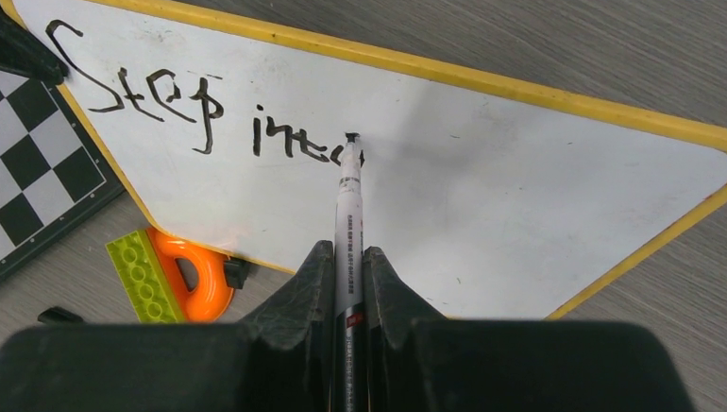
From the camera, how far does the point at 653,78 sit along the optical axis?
0.981 feet

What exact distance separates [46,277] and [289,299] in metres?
0.391

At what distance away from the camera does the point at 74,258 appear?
36.4cm

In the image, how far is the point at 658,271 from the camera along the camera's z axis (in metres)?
0.310

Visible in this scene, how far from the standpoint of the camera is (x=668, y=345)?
0.314 meters

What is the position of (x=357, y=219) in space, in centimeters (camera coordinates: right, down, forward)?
(-0.2, 0.5, 14.4)

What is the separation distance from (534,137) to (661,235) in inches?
2.94

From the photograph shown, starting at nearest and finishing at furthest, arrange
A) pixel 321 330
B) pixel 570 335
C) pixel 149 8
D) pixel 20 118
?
pixel 570 335 → pixel 321 330 → pixel 149 8 → pixel 20 118

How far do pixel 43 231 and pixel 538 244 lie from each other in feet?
1.266

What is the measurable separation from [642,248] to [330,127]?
146 mm

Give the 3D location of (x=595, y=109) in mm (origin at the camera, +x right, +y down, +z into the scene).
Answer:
(76, -32, 134)

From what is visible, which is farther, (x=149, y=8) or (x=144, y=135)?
(x=144, y=135)

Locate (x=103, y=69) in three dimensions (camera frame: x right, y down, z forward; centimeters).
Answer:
(-11.9, -6.3, 18.4)

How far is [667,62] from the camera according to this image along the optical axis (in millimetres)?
297

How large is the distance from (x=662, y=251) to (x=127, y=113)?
37.1 cm

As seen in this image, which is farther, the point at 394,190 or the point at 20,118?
the point at 20,118

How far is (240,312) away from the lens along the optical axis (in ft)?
1.151

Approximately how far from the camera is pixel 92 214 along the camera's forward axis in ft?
1.106

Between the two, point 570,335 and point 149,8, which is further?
point 149,8

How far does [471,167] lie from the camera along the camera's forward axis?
17.0 centimetres

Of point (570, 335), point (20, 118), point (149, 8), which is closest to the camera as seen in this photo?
point (570, 335)

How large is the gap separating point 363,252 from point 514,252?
0.364ft

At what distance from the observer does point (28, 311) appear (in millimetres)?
374
